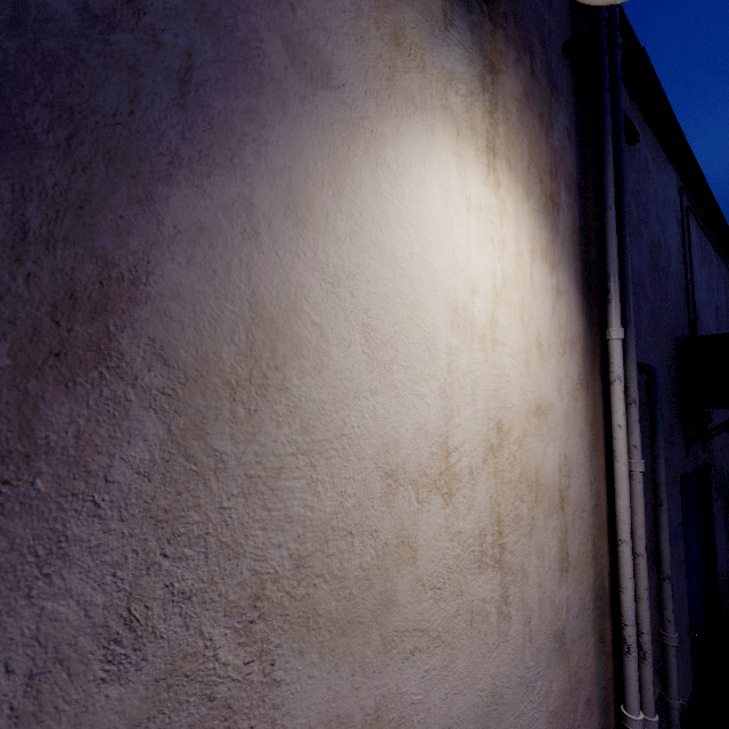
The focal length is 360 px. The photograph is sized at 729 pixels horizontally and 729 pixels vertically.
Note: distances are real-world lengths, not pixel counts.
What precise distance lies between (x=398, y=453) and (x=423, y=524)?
0.21m

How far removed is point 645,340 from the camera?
2318mm

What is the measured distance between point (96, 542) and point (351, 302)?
0.63 m

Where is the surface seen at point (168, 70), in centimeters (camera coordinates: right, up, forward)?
(-34, 51, 63)

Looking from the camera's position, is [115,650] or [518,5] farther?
[518,5]

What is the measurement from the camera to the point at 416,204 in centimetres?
102

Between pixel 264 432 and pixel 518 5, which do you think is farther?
pixel 518 5

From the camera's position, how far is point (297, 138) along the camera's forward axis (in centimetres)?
79

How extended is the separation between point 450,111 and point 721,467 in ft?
15.1

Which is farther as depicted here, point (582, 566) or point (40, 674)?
point (582, 566)

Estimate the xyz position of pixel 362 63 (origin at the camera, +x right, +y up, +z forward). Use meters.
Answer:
(0.00, 0.76, 0.92)

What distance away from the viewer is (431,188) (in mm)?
1062

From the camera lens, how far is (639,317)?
228 cm

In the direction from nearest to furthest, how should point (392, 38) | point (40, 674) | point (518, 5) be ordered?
point (40, 674)
point (392, 38)
point (518, 5)

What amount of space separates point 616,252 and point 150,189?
6.17 ft

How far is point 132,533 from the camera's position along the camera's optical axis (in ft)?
1.82

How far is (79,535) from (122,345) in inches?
10.9

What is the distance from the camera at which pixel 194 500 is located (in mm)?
612

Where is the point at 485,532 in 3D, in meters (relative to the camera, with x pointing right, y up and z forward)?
(0.37, -0.52, 1.12)

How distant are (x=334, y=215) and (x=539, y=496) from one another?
120 cm

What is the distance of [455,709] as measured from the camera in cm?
98

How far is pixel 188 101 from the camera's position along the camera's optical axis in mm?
648

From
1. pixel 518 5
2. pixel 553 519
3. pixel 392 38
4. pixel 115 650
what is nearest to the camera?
pixel 115 650
